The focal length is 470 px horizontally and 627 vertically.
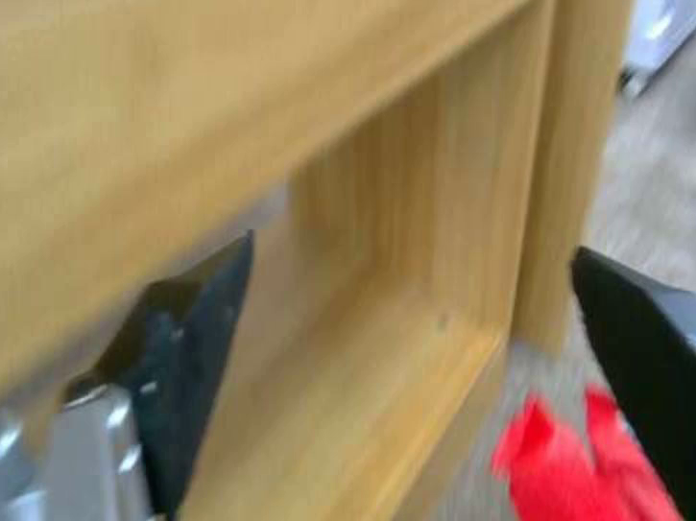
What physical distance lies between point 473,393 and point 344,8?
403mm

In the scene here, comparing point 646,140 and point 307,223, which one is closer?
point 307,223

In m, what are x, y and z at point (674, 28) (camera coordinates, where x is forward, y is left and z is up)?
(1.131, -0.827, 0.442)

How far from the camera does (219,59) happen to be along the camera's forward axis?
0.620 feet

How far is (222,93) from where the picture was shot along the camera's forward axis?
19.3 cm

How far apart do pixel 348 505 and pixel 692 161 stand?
1.023m

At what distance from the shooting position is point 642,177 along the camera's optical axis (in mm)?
990

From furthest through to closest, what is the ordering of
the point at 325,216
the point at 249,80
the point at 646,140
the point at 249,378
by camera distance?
1. the point at 646,140
2. the point at 325,216
3. the point at 249,378
4. the point at 249,80

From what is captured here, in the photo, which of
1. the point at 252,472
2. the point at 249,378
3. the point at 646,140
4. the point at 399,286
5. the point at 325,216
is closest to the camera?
the point at 252,472

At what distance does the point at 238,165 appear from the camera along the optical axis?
0.206 meters

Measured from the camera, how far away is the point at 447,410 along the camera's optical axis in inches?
19.93

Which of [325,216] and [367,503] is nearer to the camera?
[367,503]

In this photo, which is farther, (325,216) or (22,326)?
(325,216)

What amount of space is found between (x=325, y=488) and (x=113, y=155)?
0.351m

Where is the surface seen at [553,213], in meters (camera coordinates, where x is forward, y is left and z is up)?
(0.572, -0.258, 0.044)

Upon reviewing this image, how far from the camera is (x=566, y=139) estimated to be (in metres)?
0.525

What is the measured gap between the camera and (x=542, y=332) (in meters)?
0.660

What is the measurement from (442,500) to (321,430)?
6.16 inches

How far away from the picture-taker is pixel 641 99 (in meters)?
1.219

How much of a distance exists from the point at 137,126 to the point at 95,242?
34 millimetres

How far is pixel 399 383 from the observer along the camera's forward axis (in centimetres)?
52.9

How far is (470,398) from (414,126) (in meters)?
0.248

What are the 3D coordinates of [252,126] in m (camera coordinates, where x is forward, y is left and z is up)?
(0.207, 0.041, 0.044)
